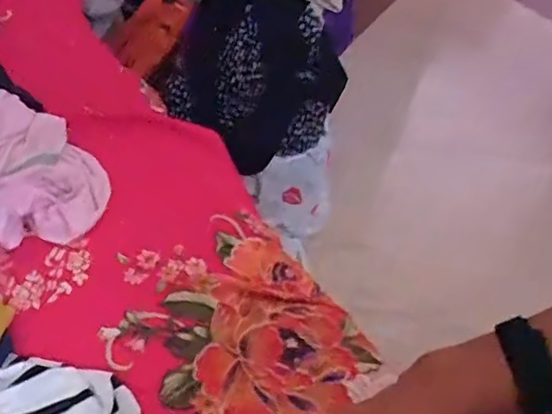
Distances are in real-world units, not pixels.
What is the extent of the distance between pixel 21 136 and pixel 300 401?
38.6 centimetres

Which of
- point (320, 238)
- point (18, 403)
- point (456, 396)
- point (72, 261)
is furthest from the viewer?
point (320, 238)

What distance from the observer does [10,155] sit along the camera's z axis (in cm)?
61.9

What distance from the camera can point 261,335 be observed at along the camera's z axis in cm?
58.4

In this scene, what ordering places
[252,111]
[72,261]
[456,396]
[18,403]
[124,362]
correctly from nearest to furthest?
[456,396] → [18,403] → [124,362] → [72,261] → [252,111]

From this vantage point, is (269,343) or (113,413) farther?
(269,343)

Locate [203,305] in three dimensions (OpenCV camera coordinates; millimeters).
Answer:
(-72, 98, 599)

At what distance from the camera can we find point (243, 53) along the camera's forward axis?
3.503ft

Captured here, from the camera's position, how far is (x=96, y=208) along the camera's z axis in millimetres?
650

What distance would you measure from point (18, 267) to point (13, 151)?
0.407 feet

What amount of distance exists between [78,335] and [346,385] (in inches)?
10.08

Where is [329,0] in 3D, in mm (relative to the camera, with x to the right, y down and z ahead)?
(116, -455, 1353)

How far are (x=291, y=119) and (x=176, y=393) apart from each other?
0.71 metres

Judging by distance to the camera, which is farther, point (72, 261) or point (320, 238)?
point (320, 238)

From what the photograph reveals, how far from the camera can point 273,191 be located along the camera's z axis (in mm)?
1212

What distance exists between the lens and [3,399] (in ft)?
1.55

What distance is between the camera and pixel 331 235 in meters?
1.39

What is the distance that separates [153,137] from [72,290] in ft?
0.79

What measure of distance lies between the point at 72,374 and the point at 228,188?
0.30 metres

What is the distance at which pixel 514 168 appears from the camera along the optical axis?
1.62 meters

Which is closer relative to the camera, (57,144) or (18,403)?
(18,403)

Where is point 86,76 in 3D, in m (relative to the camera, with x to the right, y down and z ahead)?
(-0.248, -0.170, 0.774)

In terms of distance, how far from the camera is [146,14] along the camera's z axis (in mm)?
1211
